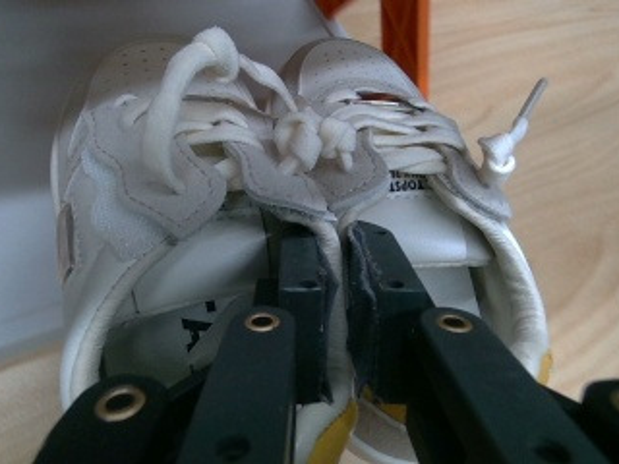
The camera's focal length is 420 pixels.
Report the point-to-point distance between pixel (184, 300) and pixel (178, 118). Report lengths in centimetres. Return JSON. Answer: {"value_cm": 4.0}
Estimate the distance between the camera and pixel (229, 215). Report lengths in centimetres. Return JSON. Answer: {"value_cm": 9.2}
For this image, is pixel (184, 300) less than 6cm away from the camera? Return JSON. Answer: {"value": false}
